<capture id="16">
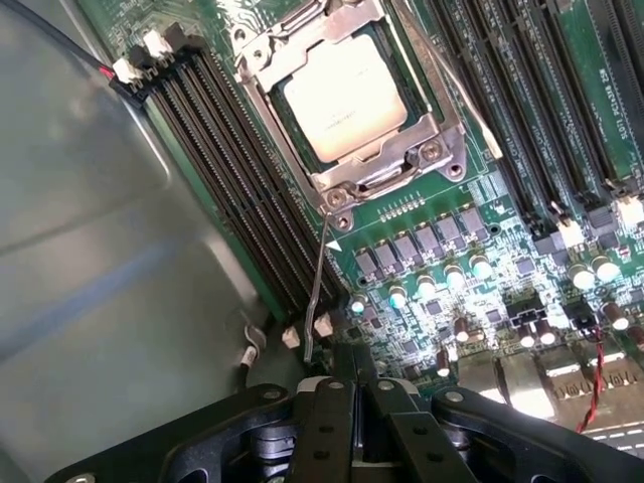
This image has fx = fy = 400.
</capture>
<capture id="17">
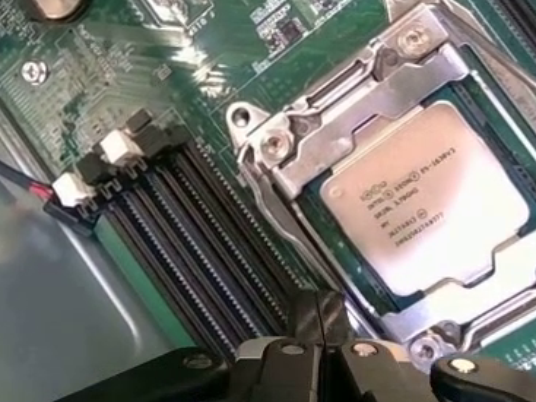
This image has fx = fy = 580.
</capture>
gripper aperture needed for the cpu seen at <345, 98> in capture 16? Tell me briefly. roughly 0.042 meters
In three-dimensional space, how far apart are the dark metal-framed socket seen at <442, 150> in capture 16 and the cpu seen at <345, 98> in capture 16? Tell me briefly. About 0.045 meters, straight-line.
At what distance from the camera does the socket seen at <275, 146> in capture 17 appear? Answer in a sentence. It's about 0.160 meters away.
